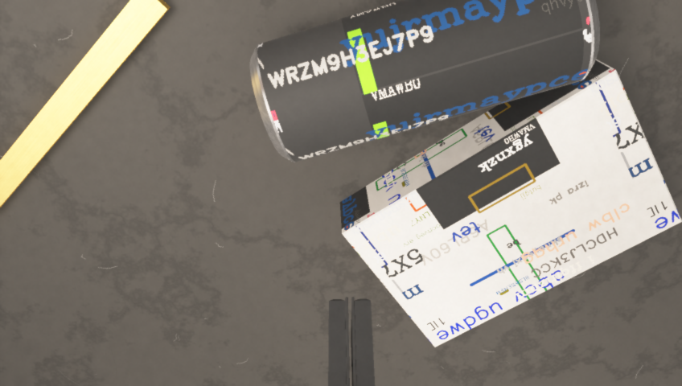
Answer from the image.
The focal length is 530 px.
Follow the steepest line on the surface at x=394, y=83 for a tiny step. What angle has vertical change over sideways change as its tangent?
~7 degrees
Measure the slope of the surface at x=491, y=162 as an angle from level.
~0 degrees
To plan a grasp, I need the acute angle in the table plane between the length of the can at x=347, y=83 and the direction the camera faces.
~77 degrees
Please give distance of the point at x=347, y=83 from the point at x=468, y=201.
~0.088 meters
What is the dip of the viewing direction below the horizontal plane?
~62 degrees
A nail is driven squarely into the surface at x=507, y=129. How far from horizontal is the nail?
~1 degree
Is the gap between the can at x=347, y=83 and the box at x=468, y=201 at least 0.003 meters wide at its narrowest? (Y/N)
Y
